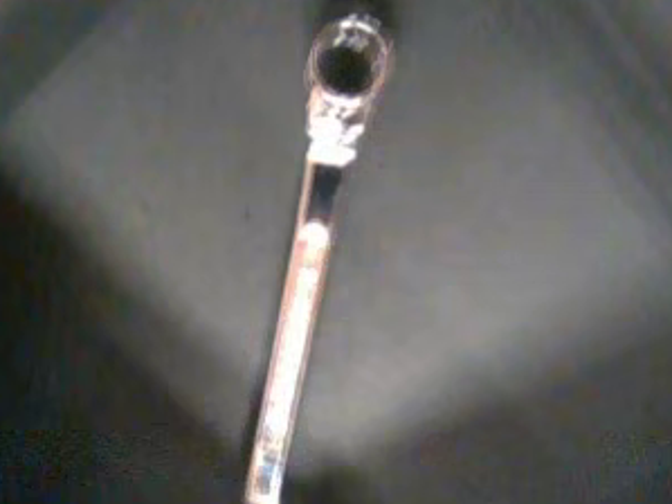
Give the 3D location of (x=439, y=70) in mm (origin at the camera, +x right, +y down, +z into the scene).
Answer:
(24, -43, 177)

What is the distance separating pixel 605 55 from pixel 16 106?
14.5cm

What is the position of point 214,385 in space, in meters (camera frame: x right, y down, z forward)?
(-0.037, 0.040, 0.216)

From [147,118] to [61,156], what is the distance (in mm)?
26

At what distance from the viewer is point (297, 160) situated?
18.8 centimetres

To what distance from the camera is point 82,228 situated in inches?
7.86

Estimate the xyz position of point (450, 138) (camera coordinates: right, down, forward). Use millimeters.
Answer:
(28, -28, 183)

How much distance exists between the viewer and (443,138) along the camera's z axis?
7.23 inches

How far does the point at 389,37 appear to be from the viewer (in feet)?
0.566

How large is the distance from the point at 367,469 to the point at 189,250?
0.287 feet

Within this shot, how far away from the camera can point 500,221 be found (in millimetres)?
191

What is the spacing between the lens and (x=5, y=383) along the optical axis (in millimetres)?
212

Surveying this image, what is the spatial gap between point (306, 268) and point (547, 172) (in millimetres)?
66

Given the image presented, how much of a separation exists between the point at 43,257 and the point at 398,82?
0.109m

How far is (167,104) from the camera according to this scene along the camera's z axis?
185 mm

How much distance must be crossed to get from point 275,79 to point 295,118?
0.010m

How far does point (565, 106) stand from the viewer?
178 mm

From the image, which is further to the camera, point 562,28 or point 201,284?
point 201,284

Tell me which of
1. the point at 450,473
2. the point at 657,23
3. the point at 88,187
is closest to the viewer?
the point at 657,23

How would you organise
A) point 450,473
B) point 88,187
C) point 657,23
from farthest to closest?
point 450,473, point 88,187, point 657,23

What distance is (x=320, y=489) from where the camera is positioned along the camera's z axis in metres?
0.228

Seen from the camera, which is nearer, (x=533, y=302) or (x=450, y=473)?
(x=533, y=302)

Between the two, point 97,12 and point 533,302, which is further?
point 533,302
